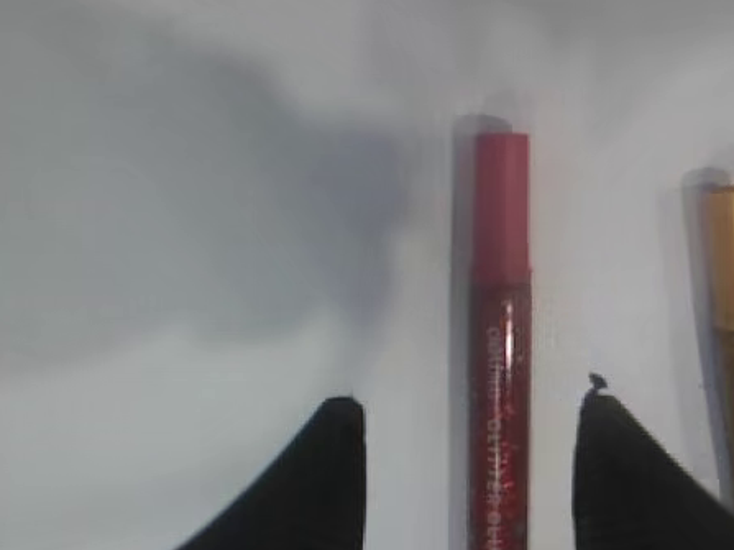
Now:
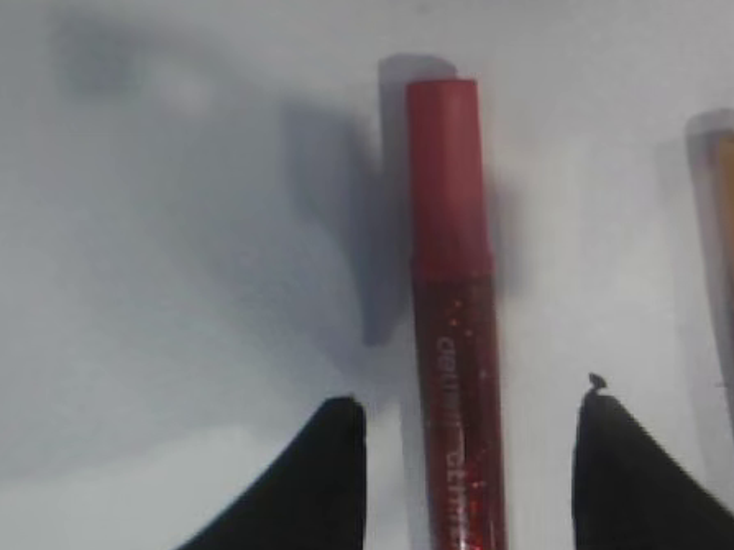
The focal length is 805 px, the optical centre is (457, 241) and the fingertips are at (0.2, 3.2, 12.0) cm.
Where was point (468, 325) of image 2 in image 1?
[511, 320]
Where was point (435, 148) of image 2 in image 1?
[496, 183]
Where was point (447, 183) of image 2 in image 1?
[503, 210]
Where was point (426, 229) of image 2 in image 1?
[484, 245]
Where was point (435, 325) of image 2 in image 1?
[486, 318]
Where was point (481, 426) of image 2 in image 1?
[516, 400]
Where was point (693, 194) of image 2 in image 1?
[685, 230]
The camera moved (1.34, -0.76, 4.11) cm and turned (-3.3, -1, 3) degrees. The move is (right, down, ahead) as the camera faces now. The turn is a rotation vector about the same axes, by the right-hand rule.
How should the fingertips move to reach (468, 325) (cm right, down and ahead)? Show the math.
Match in image 1: (511, 320)
Lens distortion: small
Without the rotation = (511, 320) rotated by (3.3, 1, -3) degrees = (528, 270)
Shift in x = 528 − 468 = 60 px
Pixels from centre = 528 − 457 = 71 px
Depth = (focal length × move right − pixels from centre × move ahead) ÷ shift = (805 × 1.34 − 71 × 4.11) ÷ 60 = (1078.7 − 291.81) ÷ 60 = 786.89 ÷ 60 = 13.1 cm
Right of the camera = (x − centre x) × depth ÷ focal length = (468 − 457) × 13.1 ÷ 805 = 0.2 cm
Down from the camera = (y − centre y) × depth ÷ focal length = (325 − 241) × 13.1 ÷ 805 = 1.4 cm
Offset = (right, down, depth) − fingertips = (0.2, 1.4, 13.1) − (0.2, 3.2, 12.0) = (0.0, -1.8, 1.1) cm
Between the fingers? no
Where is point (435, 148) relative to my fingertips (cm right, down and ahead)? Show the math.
Match in image 1: (496, 183)
Lens distortion: small
Without the rotation = (496, 183) rotated by (3.3, 1, -3) degrees = (506, 134)
Shift in x = 506 − 435 = 71 px
Pixels from centre = 506 − 457 = 49 px
Depth = (focal length × move right − pixels from centre × move ahead) ÷ shift = (805 × 1.34 − 49 × 4.11) ÷ 71 = (1078.7 − 201.39) ÷ 71 = 877.31 ÷ 71 = 12.4 cm
Right of the camera = (x − centre x) × depth ÷ focal length = (435 − 457) × 12.4 ÷ 805 = -0.3 cm
Down from the camera = (y − centre y) × depth ÷ focal length = (148 − 241) × 12.4 ÷ 805 = -1.4 cm
Offset = (right, down, depth) − fingertips = (-0.3, -1.4, 12.4) − (0.2, 3.2, 12.0) = (-0.5, -4.6, 0.4) cm
Between the fingers? no
